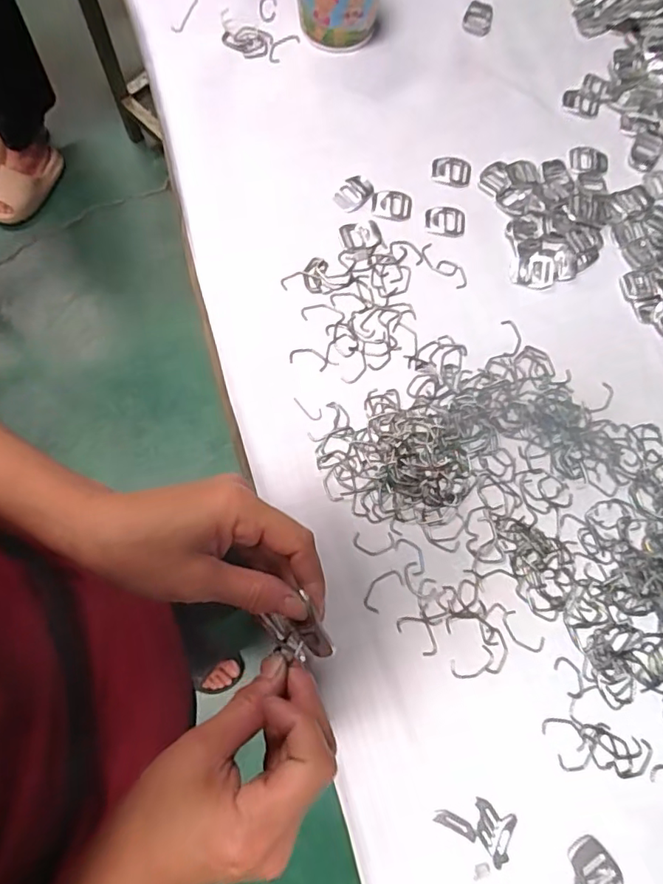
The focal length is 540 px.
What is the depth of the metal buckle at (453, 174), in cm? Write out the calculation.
Edge pixels: (431, 172), (471, 172)
Real span: about 3.9 cm
Span in the image = 471 - 431 = 40 px
Distance from the camera = focal length * real span / span in the image = 540 * 3.9 / 40 = 52.6 cm
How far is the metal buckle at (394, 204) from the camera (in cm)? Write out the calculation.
Edge pixels: (372, 206), (412, 206)
Real span: about 3.8 cm
Span in the image = 412 - 372 = 40 px
Distance from the camera = focal length * real span / span in the image = 540 * 3.8 / 40 = 51.3 cm
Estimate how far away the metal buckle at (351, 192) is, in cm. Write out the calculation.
Edge pixels: (339, 208), (367, 180)
Real span: about 3.8 cm
Span in the image = sqrt((367 - 339)^2 + (208 - 180)^2) = 40 px
Distance from the camera = focal length * real span / span in the image = 540 * 3.8 / 40 = 51.3 cm
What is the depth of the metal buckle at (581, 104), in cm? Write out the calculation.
Edge pixels: (563, 96), (598, 112)
Real span: about 4.1 cm
Span in the image = sqrt((598 - 563)^2 + (112 - 96)^2) = 38 px
Distance from the camera = focal length * real span / span in the image = 540 * 4.1 / 38 = 58.3 cm
